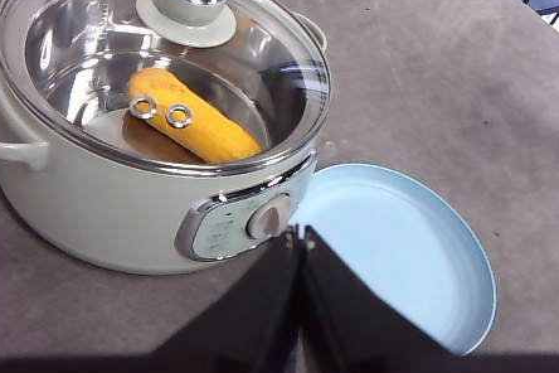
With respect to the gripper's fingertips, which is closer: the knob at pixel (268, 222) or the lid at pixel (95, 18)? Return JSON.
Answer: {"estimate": "knob"}
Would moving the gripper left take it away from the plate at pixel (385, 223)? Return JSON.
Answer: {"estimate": true}
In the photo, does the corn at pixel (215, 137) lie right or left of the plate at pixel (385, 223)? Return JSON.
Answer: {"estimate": "left"}
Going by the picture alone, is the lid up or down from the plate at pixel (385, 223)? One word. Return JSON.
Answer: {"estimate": "up"}
